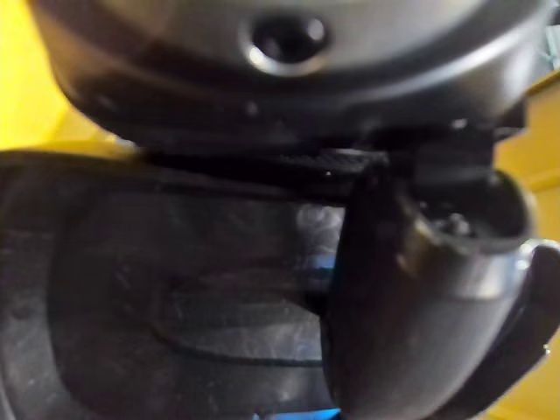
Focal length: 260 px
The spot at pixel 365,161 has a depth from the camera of 6.4cm.
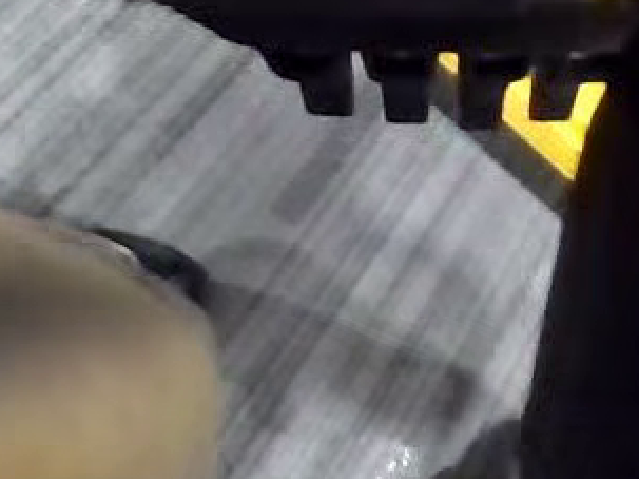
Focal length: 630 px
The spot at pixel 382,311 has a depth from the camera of 68.6cm.
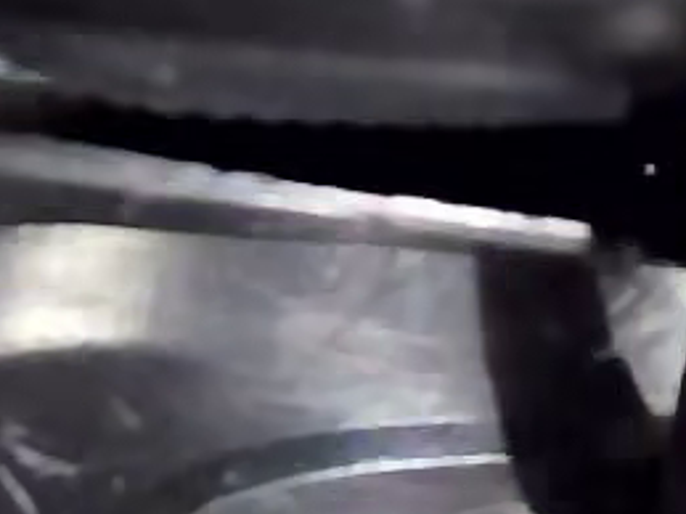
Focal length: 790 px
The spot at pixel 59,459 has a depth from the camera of 14.9cm.
